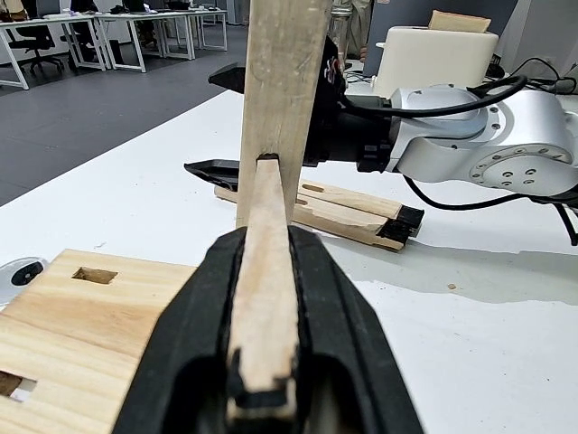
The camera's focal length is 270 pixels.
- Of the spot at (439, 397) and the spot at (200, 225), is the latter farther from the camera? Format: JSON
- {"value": true}
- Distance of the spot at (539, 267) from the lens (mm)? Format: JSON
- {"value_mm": 284}
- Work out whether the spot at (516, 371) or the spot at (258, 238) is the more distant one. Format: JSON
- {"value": "spot at (516, 371)"}
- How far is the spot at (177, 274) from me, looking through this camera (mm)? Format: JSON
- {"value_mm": 248}
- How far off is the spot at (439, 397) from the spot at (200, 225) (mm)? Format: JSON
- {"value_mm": 287}
